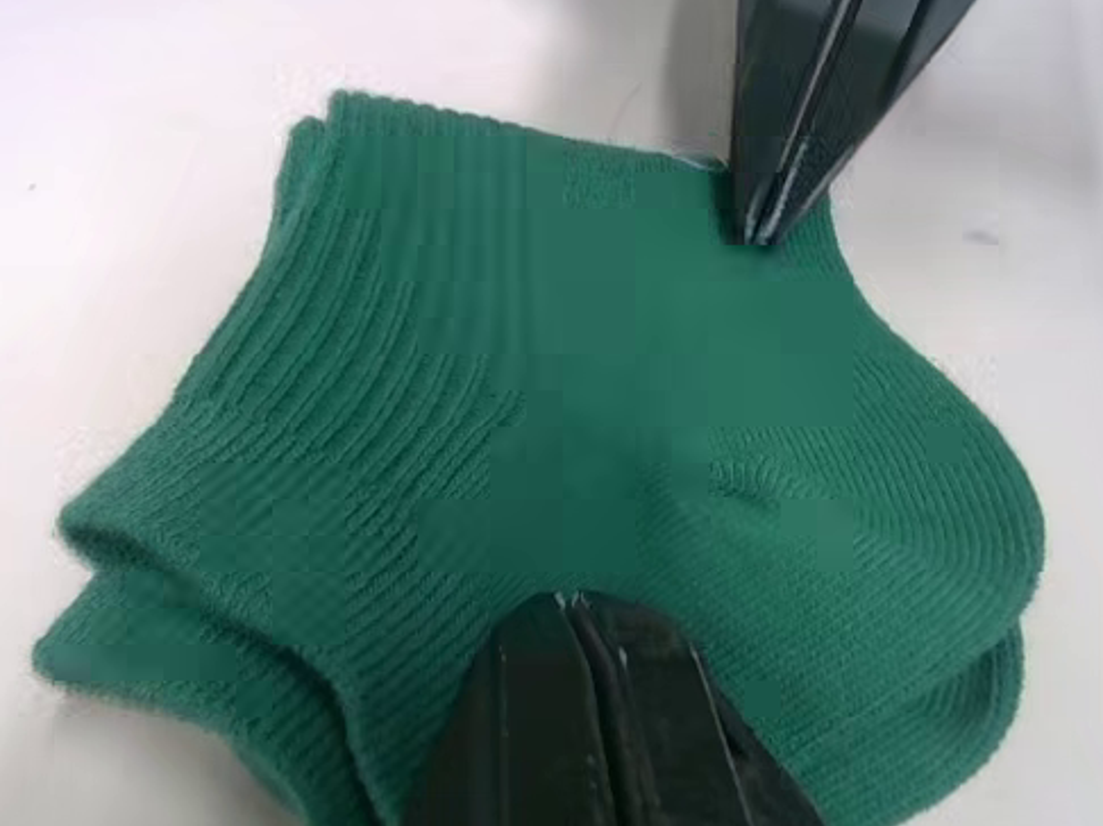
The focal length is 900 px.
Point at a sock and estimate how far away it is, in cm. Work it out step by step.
Pixel: (498, 377)
Edges: (211, 338), (954, 786)
Size in pixels = sqrt((954 - 211)^2 + (786 - 338)^2) = 868 px
Real size: about 10.0 cm
Depth = focal length * real size / size in pixels = 900 * 10.0 / 868 = 10.4 cm
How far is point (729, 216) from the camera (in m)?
0.132
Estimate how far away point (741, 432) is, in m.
0.113
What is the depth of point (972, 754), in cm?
9.8
